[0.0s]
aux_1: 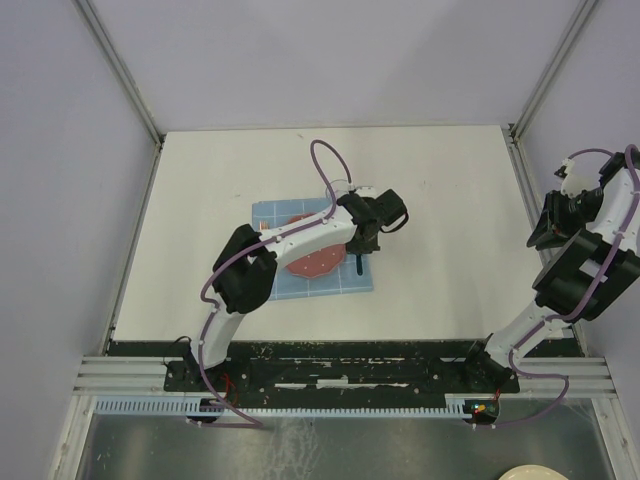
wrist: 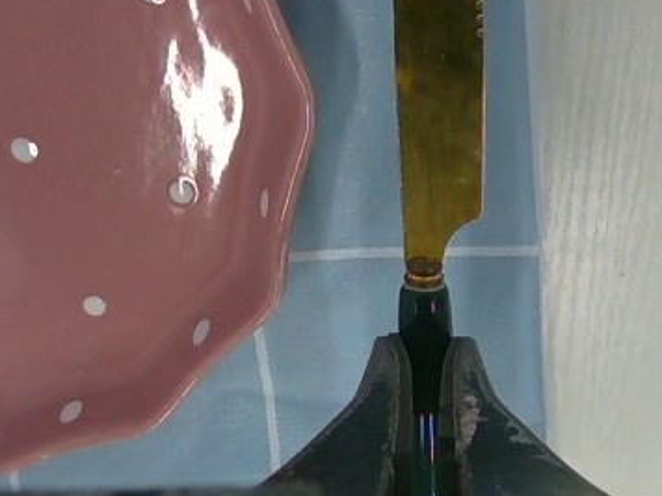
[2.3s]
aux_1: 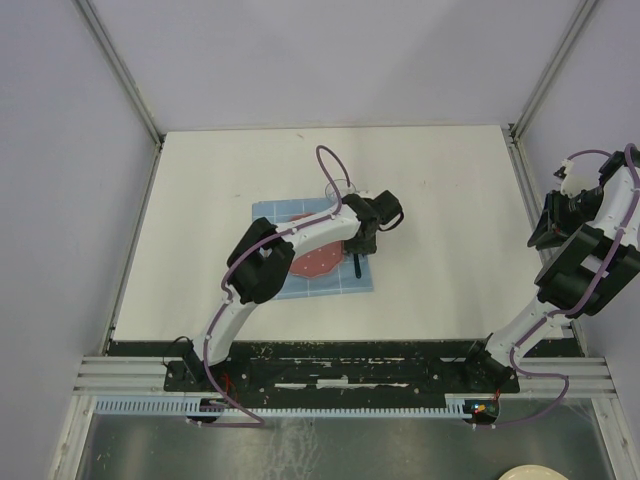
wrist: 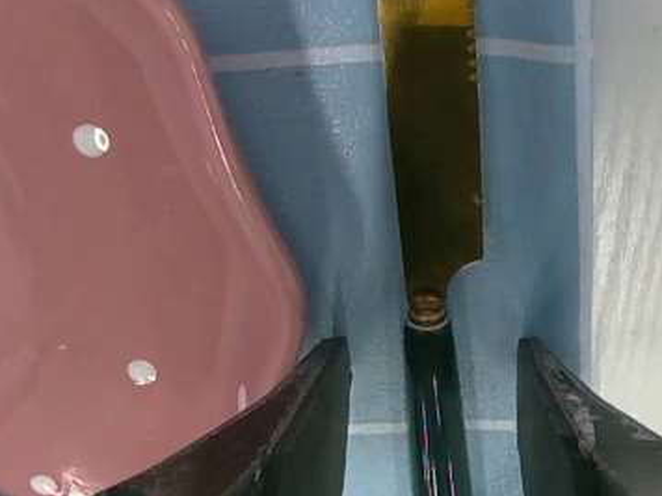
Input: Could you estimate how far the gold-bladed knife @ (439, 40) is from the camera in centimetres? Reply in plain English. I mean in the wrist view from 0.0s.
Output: Its depth is about 12.3 centimeters.
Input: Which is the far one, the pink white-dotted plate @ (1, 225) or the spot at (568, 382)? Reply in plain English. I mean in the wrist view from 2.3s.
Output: Farther: the pink white-dotted plate @ (1, 225)
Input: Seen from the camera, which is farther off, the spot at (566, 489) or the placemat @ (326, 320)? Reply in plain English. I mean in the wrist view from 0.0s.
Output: The placemat @ (326, 320) lies farther out.
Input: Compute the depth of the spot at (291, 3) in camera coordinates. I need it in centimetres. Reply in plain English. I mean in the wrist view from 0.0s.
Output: About 17.7 centimeters.
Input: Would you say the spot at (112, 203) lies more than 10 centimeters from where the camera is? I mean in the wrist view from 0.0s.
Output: Yes
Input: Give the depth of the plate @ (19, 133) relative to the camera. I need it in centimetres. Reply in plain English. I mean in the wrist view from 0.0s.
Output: The plate @ (19, 133) sits about 19.0 centimeters away.
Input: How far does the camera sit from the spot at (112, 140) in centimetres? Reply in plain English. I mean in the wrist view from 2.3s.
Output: Around 13.2 centimeters.
